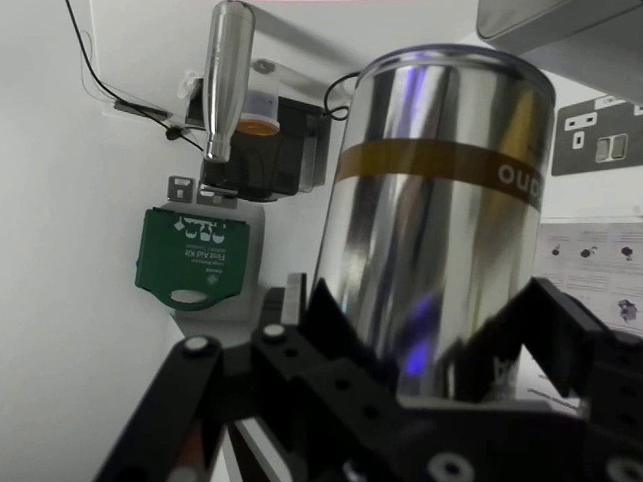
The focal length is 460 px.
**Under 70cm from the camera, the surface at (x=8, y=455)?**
no

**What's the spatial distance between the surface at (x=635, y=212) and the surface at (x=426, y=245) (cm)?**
46.6

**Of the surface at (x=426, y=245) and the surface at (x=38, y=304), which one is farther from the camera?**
surface at (x=38, y=304)

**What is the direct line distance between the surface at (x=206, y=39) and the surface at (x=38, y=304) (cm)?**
109.0

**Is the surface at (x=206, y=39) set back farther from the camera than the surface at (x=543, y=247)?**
yes

